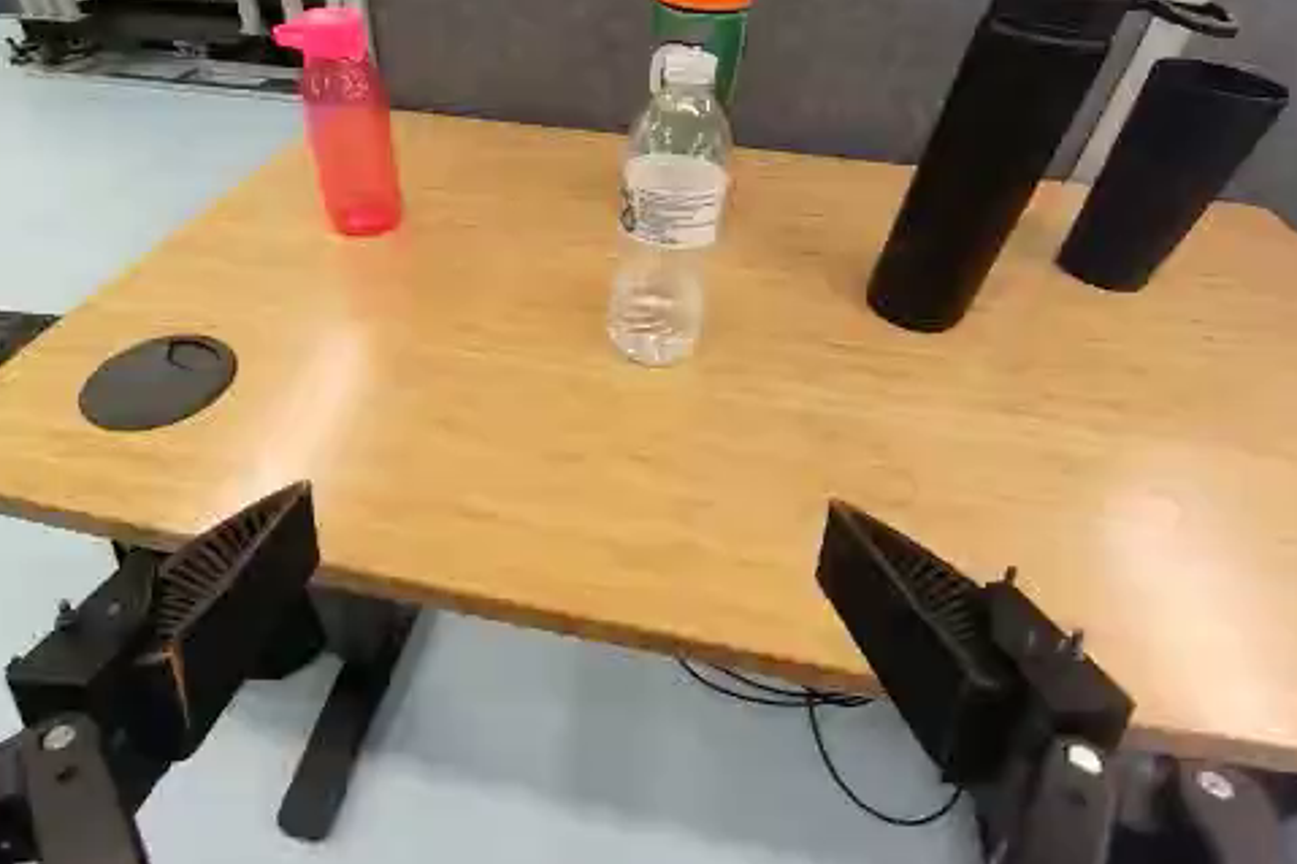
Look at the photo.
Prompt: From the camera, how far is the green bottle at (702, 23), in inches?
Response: It's roughly 18.8in from the lens.

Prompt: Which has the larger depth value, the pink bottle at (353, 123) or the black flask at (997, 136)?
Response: The more distant is the pink bottle.

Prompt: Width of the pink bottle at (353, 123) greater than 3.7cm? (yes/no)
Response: yes

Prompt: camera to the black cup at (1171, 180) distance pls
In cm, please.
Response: Maybe 48.2cm.

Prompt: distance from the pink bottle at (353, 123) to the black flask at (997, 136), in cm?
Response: That's roughly 46.2cm.

